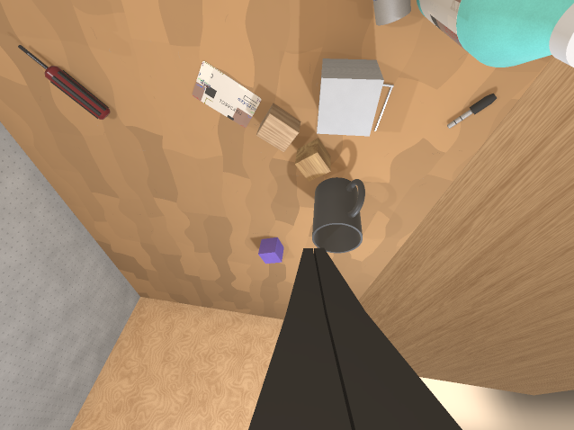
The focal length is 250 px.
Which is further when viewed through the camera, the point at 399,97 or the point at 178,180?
the point at 178,180

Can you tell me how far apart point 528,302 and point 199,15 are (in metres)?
2.802

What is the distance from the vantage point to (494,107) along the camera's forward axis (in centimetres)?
32.0

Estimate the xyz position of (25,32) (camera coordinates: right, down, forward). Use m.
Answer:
(-0.335, -0.234, 0.320)

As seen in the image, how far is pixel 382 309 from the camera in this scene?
238.7 centimetres

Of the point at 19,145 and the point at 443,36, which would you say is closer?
the point at 443,36

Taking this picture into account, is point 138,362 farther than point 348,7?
Yes

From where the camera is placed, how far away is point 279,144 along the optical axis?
36.0 centimetres

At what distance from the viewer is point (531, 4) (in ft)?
0.409

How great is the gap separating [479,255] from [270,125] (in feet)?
6.058

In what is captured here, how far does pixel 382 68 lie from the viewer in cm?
30.3

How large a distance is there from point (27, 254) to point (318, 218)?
59.8cm

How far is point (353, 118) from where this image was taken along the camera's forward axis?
0.943 feet

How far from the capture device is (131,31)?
0.999 feet

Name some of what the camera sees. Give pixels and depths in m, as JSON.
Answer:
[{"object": "block", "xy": [348, 96], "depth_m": 0.270}, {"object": "mug", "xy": [338, 210], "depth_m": 0.379}, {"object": "hex key", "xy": [385, 103], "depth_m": 0.330}, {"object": "plug", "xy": [474, 109], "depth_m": 0.314}, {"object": "card", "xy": [225, 94], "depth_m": 0.348}, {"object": "screwdriver", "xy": [73, 88], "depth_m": 0.349}]

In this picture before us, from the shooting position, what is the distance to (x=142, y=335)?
888 millimetres

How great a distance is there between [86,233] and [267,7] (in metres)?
0.693

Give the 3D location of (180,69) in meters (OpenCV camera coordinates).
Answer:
(-0.142, -0.193, 0.331)
